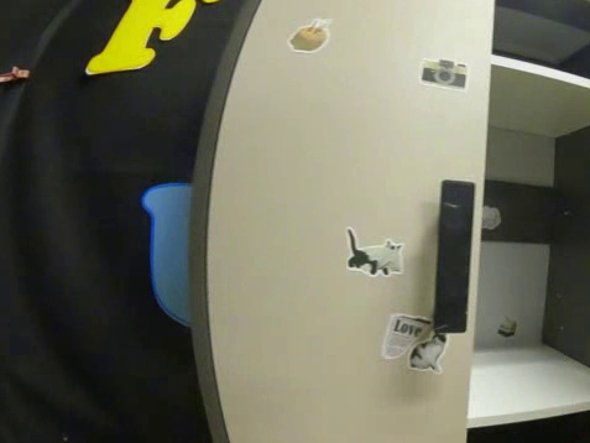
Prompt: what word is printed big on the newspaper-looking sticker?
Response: it says "Love" in dark letters.

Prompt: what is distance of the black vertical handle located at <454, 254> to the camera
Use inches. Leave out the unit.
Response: 12.1

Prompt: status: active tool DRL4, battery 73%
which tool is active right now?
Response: DRL4

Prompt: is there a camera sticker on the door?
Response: yes, near the top right

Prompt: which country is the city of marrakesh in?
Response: marrakesh is in morocco.

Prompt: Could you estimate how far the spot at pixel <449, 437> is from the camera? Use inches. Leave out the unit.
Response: 13.1

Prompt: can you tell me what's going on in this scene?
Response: a light beige cabinet door with a dark handle and several stickers takes up the middle of the view. to the right are some open shelves with white and dark surfaces, and to the left is a black backdrop with a yellow letter and a blue shape on it.

